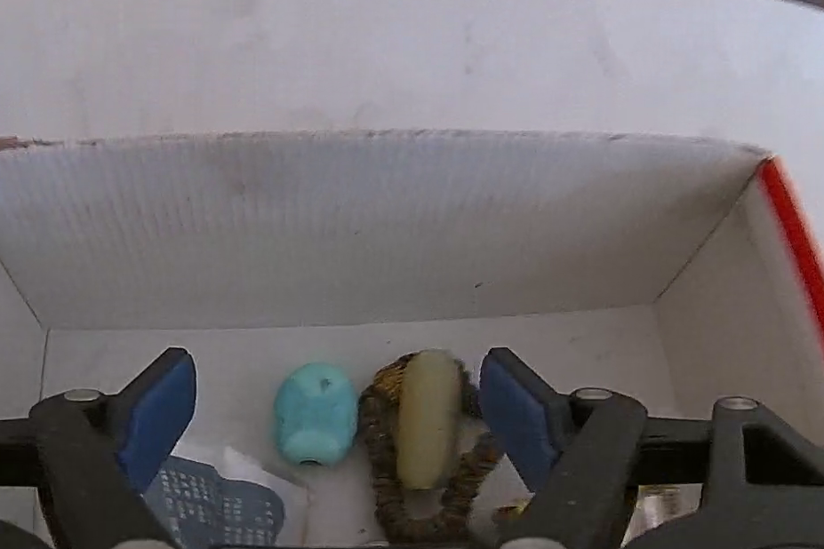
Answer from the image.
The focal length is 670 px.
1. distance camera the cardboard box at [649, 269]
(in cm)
25.3
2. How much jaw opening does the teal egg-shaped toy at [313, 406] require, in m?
0.029
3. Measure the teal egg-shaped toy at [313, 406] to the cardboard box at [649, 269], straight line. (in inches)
5.8
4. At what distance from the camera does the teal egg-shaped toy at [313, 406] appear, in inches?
9.0
